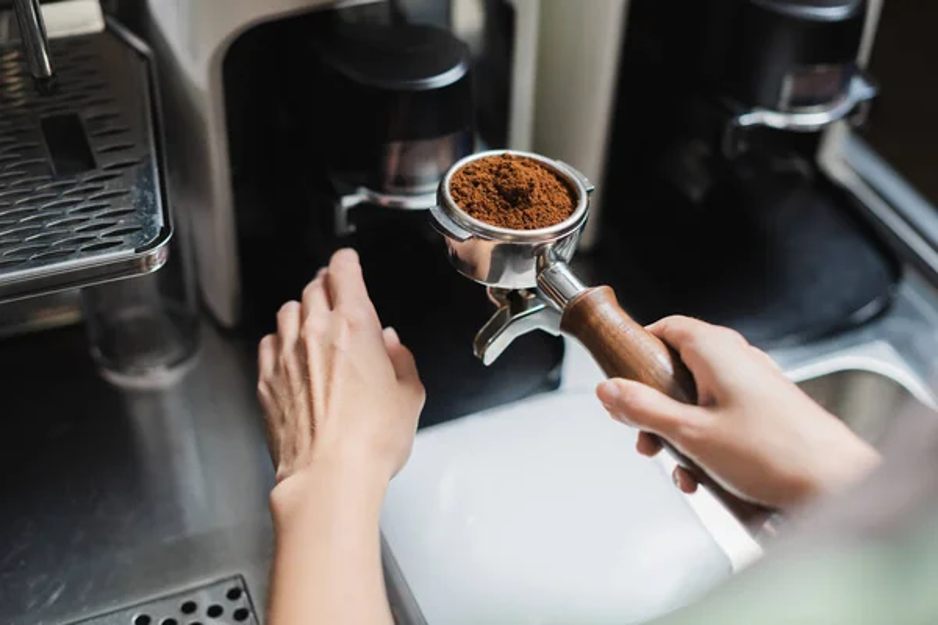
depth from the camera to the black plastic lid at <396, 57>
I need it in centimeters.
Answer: 98.2 centimeters
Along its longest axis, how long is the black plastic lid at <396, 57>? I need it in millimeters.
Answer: 85 millimeters
